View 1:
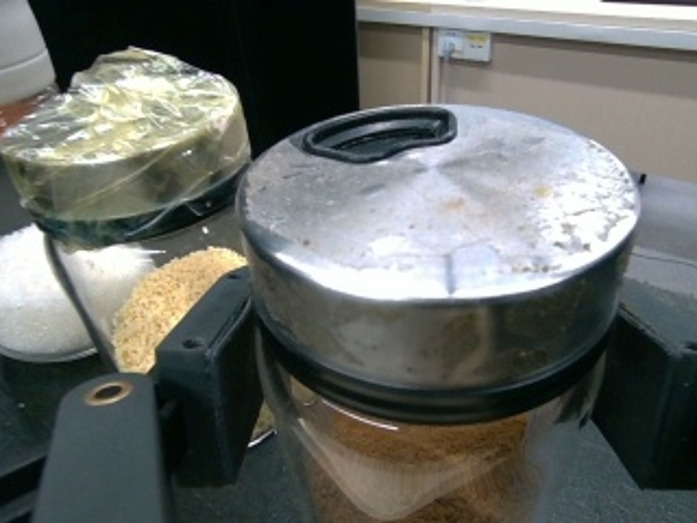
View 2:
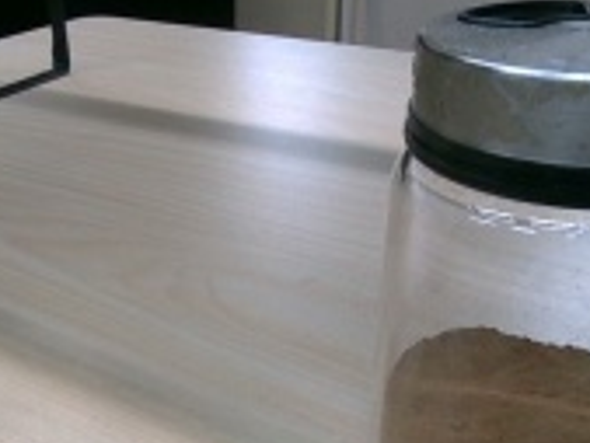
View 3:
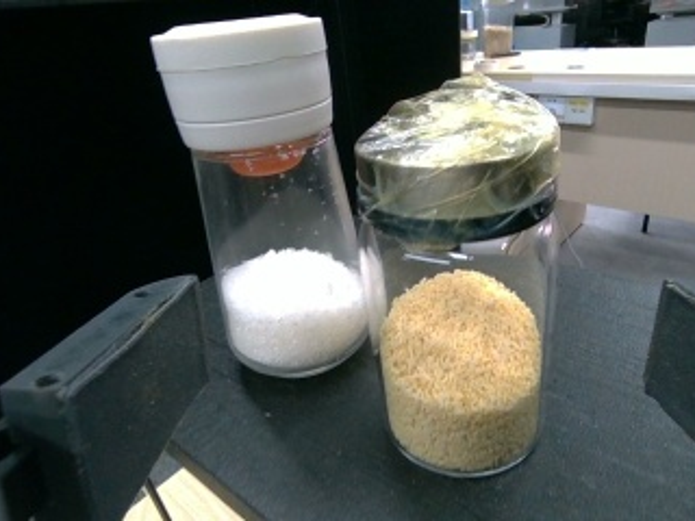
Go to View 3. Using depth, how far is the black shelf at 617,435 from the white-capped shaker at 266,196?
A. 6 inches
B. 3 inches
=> A.
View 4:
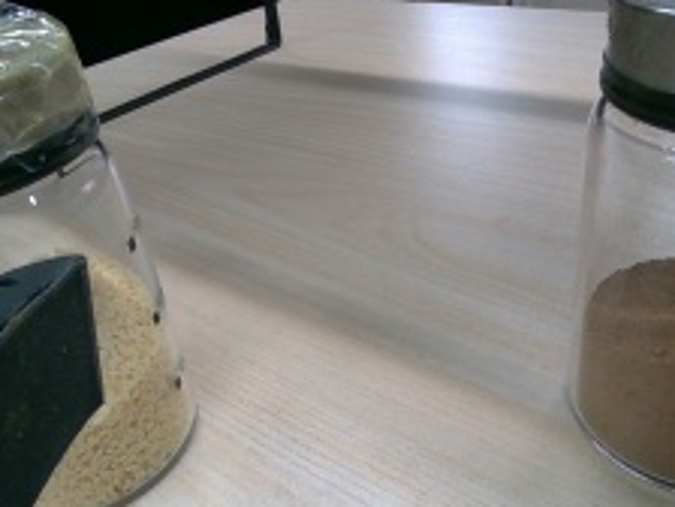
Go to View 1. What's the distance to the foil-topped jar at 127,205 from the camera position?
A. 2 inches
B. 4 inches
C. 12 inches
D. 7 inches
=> B.
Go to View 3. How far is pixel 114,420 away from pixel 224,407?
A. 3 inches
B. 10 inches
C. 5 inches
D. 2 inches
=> C.
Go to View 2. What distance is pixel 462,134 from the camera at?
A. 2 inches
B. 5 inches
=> B.
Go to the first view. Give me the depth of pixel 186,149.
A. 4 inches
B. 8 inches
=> A.
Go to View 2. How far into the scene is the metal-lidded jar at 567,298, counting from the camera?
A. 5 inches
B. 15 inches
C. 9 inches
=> A.
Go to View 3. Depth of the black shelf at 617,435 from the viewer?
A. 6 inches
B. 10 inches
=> A.
